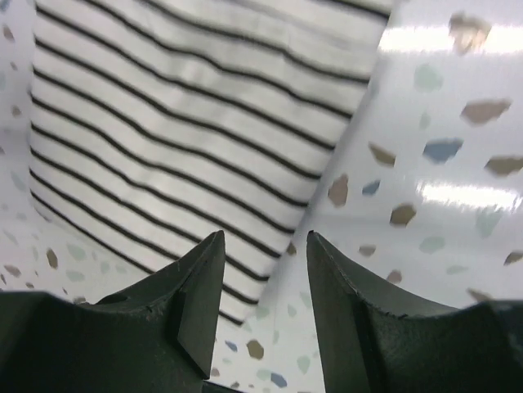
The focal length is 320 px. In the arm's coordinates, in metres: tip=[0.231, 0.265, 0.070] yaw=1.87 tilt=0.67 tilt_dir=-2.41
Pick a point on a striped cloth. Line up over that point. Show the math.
Striped cloth: pixel (189, 119)
Where the gripper would land: (296, 204)
Gap right in the image ≈ -0.072 m
Gap up in the image ≈ 0.052 m
Image right, in the arm's axes = (cos(yaw), sin(yaw)) = (cos(1.87), sin(1.87)) = (-0.295, 0.956)
Image up, in the arm's axes = (-sin(yaw), cos(yaw)) = (-0.956, -0.295)
Move = gap right * image right + gap up * image up = -0.072 * (-0.295, 0.956) + 0.052 * (-0.956, -0.295) = (-0.028, -0.084) m
New position = tip + move = (0.231, 0.265) + (-0.028, -0.084) = (0.203, 0.181) m
Distance to move = sqrt((-0.028)^2 + (-0.084)^2) = 0.089 m
Already lined up (within 0.02 m)? 0.089 >= 0.02, so no
